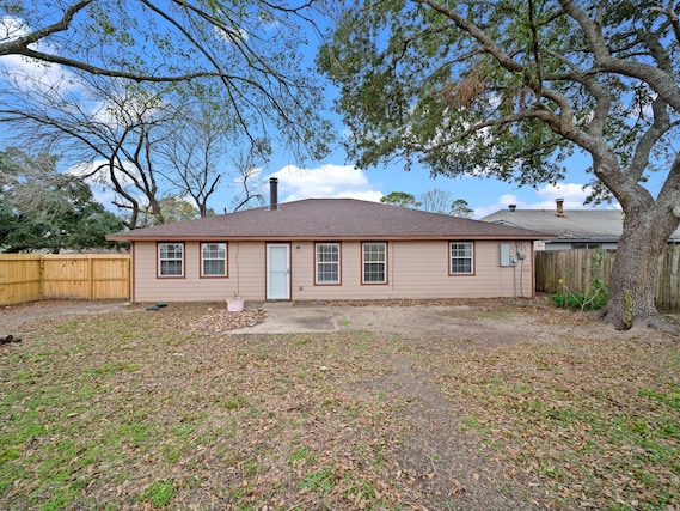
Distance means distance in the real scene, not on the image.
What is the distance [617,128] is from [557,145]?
1.84m

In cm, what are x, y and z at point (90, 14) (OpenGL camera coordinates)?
(-401, 384, -459)

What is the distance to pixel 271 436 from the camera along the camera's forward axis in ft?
9.03

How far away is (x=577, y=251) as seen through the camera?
34.5 ft

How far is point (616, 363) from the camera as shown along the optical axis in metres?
4.75

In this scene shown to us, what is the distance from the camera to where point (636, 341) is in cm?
587

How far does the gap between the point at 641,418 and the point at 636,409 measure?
0.19 metres

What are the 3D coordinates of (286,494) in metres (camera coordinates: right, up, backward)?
(-0.38, -1.68, -2.08)

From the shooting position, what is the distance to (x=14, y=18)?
429 cm

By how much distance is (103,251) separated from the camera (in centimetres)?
2188

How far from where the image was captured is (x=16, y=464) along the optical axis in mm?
2286

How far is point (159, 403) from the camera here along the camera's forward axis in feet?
10.8

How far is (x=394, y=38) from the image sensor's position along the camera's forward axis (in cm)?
778

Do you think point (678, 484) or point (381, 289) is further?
point (381, 289)

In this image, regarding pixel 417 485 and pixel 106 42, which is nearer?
pixel 417 485

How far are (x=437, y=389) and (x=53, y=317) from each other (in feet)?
31.6

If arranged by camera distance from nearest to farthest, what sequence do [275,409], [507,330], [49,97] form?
[275,409] → [507,330] → [49,97]

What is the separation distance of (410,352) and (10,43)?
7641 mm

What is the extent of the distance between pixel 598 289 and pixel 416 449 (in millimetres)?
8335

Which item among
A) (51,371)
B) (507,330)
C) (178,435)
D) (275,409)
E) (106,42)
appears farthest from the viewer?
(507,330)

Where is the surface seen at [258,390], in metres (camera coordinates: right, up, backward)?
(-1.02, -1.68, -3.66)

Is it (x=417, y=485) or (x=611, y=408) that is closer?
(x=417, y=485)

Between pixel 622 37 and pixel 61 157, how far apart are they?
2069cm
